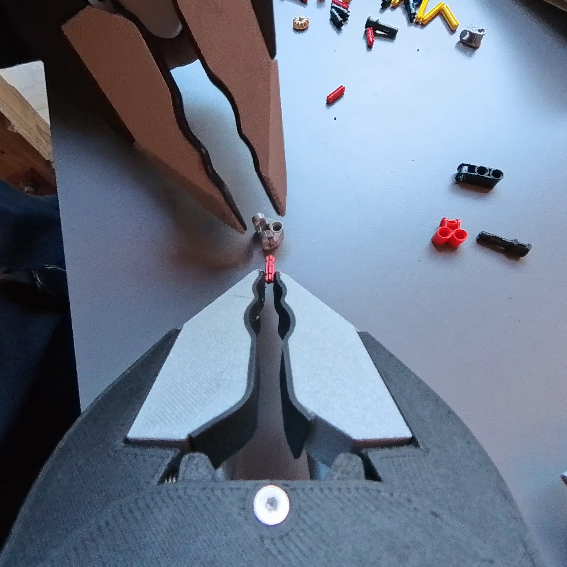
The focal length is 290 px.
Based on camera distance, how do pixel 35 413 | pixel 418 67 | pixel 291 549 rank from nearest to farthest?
pixel 291 549 < pixel 35 413 < pixel 418 67

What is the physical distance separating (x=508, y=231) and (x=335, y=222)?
95mm

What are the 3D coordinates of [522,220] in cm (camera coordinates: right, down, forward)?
(13.4, -3.4, 17.5)

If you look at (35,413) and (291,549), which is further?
(35,413)

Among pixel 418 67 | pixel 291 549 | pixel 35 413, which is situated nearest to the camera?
pixel 291 549

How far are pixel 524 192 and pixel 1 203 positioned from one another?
326 millimetres

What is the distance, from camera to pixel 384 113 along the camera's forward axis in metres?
0.21

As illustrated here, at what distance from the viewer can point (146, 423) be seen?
6.3 cm

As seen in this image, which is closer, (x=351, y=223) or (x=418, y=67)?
(x=351, y=223)

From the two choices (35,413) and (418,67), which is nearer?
(35,413)

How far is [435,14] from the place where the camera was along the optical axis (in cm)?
24.0

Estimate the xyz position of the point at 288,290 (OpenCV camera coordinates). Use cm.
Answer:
(0.2, 0.3, 11.8)

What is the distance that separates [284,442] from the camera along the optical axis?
13.5 cm

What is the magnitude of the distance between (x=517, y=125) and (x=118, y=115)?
0.23 m

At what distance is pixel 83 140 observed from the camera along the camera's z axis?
0.21 m

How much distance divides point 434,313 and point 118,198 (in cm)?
20.3

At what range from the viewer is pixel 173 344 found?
8.7 centimetres

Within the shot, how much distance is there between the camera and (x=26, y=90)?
123.7cm

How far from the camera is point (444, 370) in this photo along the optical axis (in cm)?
14.6

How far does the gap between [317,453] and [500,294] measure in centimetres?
14.3

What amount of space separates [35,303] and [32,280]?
0.01m

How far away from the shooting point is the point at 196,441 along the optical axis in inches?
2.40

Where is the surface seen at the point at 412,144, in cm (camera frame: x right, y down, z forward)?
(8.1, -8.7, 19.9)
